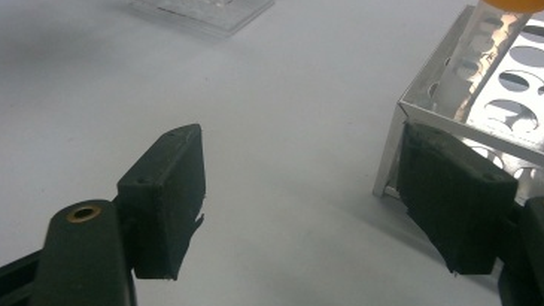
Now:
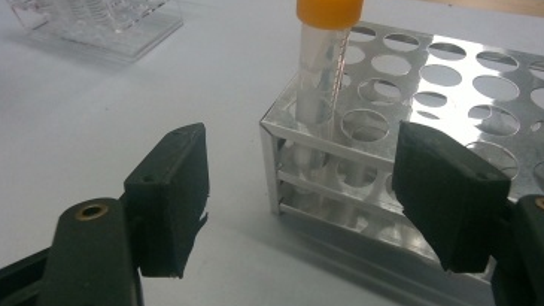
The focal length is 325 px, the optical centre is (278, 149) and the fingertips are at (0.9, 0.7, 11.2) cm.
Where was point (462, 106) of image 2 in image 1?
out of view
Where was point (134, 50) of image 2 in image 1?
[230, 24]
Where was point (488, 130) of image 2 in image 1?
out of view
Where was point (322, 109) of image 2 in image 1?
[465, 95]
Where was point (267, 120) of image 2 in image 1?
[405, 100]
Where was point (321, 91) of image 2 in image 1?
[470, 76]
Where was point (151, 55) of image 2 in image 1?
[245, 31]
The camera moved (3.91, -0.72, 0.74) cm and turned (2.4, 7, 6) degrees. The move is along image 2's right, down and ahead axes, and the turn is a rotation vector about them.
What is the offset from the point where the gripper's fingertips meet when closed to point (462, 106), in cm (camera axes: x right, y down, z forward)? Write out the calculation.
In image 1: out of view, so can't triangulate
Estimated depth ~ 13.7 cm
Right of the camera = (x - centre x) * depth / focal length = (462 - 278) * 13.7 / 325 = 7.8 cm
Down from the camera = (y - centre y) * depth / focal length = (106 - 149) * 13.7 / 325 = -1.8 cm
From the fingertips = (right, down, depth) - fingertips = (7.8, -1.8, 13.7) - (0.9, 0.7, 11.2) = (6.9, -2.5, 2.5) cm
Between the fingers? no
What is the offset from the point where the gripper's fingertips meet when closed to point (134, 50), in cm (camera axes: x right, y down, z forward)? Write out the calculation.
In image 1: (230, 24)
Lens distortion: small
Corrected for the turn = (230, 24) rotated by (-2.4, -7, -6) degrees = (177, 44)
Shift in x = 177 - 134 = 43 px
Pixels from centre = 177 - 278 = -101 px
Depth = (focal length * move right - pixels from centre * move ahead) / shift = (325 * 3.91 - (-101) * 0.74) / 43 = (1270.75 - (-74.74)) / 43 = 1345.49 / 43 = 31.3 cm
Right of the camera = (x - centre x) * depth / focal length = (134 - 278) * 31.3 / 325 = -13.9 cm
Down from the camera = (y - centre y) * depth / focal length = (50 - 149) * 31.3 / 325 = -9.5 cm
From the fingertips = (right, down, depth) - fingertips = (-13.9, -9.5, 31.3) - (0.9, 0.7, 11.2) = (-14.8, -10.2, 20.1) cm
Between the fingers? no
